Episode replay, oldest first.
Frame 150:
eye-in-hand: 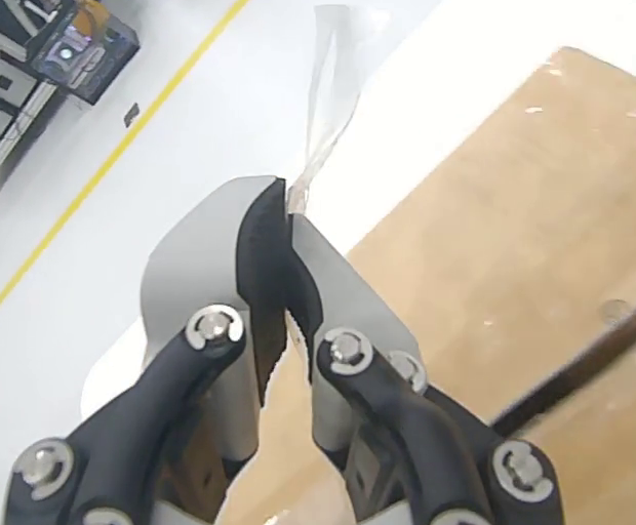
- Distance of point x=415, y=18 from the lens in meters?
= 1.40
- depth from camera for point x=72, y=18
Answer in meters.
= 2.37
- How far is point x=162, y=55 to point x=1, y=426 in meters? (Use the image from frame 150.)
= 1.85
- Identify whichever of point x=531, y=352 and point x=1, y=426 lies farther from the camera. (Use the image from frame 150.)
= point x=1, y=426
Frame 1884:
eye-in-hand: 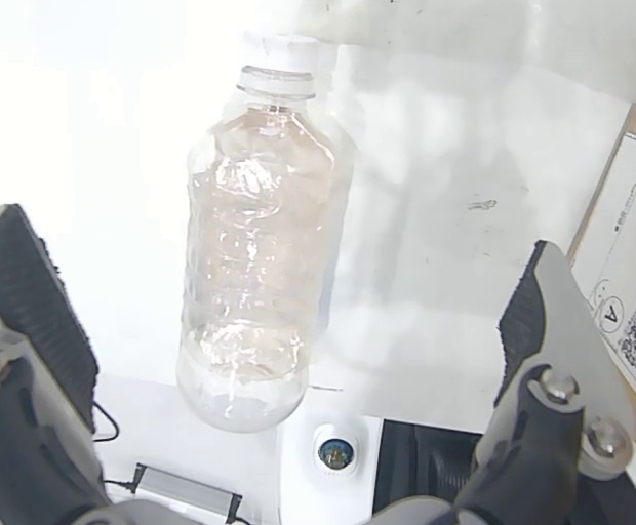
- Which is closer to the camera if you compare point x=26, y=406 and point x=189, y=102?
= point x=26, y=406
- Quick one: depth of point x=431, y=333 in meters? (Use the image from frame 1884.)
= 0.28
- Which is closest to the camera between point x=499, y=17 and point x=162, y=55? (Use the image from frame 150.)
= point x=499, y=17
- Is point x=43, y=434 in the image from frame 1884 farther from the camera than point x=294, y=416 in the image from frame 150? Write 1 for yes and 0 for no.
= 0
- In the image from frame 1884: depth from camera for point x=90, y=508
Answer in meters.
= 0.07
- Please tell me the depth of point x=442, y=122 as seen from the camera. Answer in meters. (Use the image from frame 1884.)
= 0.22
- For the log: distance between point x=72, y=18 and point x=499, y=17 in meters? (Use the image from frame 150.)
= 2.62
